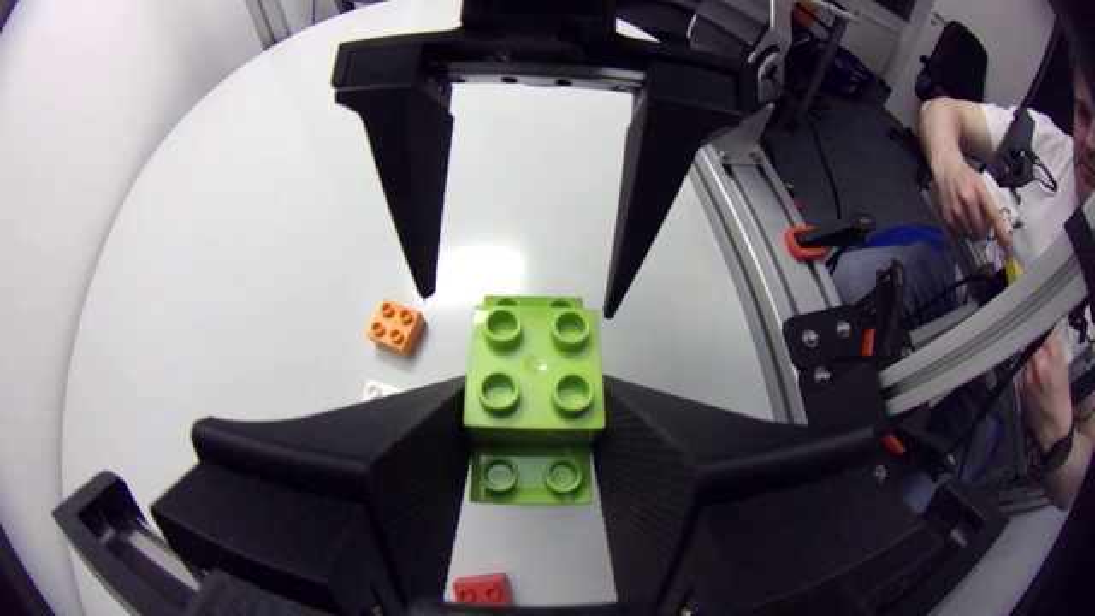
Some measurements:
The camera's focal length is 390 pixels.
The green brick at pixel (534,392) narrower than 10 millimeters?
[1] Yes
[2] No
[2]
to bring the green brick at pixel (534,392) to the orange brick at pixel (397,325), closer to camera or farther from camera?
[1] closer
[2] farther
[2]
